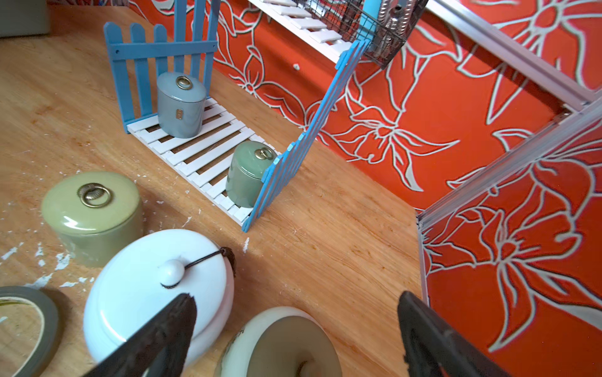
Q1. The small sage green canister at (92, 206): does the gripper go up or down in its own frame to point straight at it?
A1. For pointing at the small sage green canister at (92, 206), the required vertical shift in the gripper frame is down.

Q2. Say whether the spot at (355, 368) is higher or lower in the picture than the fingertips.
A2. In the picture, the spot at (355, 368) appears lower than the fingertips.

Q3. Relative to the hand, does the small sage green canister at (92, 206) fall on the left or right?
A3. For the small sage green canister at (92, 206), it's left.

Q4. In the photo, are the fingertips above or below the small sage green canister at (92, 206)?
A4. The fingertips appear below the small sage green canister at (92, 206) in the photo.

